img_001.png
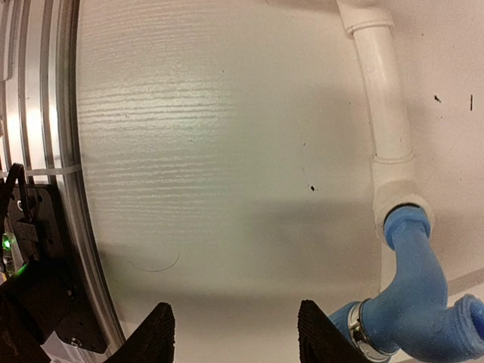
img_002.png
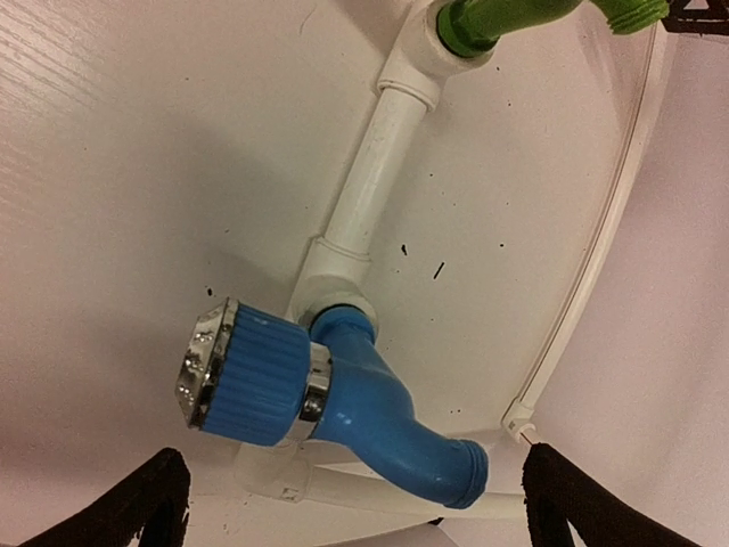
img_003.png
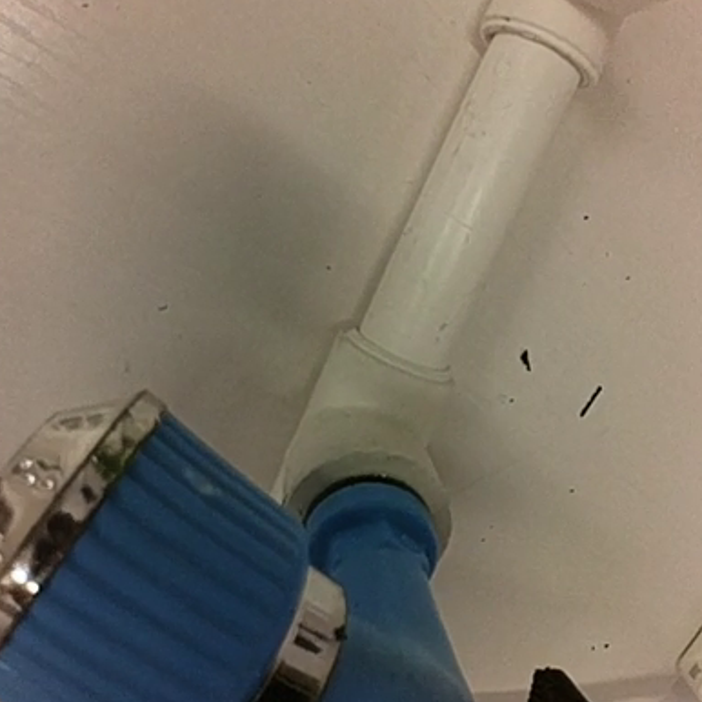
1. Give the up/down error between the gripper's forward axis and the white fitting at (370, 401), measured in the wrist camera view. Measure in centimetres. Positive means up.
1.1
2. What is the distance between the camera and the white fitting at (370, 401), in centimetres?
16.3
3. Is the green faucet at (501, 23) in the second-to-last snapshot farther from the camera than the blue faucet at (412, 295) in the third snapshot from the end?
yes
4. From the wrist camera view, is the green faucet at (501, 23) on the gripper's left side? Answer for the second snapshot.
no
